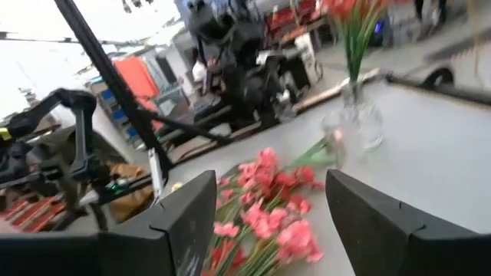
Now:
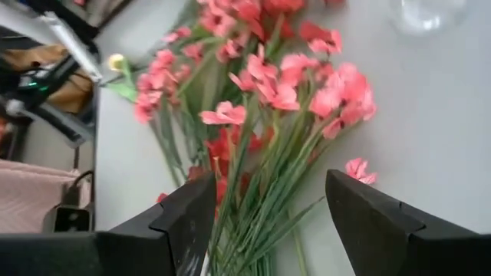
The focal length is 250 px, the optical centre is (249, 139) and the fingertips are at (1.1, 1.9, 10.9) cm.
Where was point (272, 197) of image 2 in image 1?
out of view
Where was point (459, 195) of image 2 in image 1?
out of view
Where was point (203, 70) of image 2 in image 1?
[228, 204]
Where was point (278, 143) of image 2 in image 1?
[252, 258]
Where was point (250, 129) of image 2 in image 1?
[240, 244]
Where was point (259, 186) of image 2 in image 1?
out of view
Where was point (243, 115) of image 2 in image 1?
[237, 232]
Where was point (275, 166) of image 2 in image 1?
[247, 272]
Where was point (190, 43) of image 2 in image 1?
[227, 188]
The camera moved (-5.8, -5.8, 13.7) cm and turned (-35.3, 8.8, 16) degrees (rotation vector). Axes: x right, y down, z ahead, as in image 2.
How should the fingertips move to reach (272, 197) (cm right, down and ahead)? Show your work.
In image 1: out of view, so can't triangulate
Depth by eye ~ 20.0 cm
Right of the camera = (x - centre x) * depth / focal length = (272 - 249) * 20.0 / 250 = 1.8 cm
Down from the camera = (y - centre y) * depth / focal length = (197 - 139) * 20.0 / 250 = 4.6 cm
Offset = (right, down, depth) - fingertips = (1.8, 4.6, 20.0) - (1.1, 1.9, 10.9) = (0.7, 2.7, 9.1) cm
Between the fingers? no
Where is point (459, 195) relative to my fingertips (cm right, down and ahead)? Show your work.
In image 1: out of view, so can't triangulate
Depth by eye ~ 15.8 cm
Right of the camera ~ 13.5 cm
Down from the camera ~ 3.6 cm
Offset = (right, down, depth) - fingertips = (13.5, 3.6, 15.8) - (1.1, 1.9, 10.9) = (12.4, 1.7, 4.9) cm
Between the fingers? no
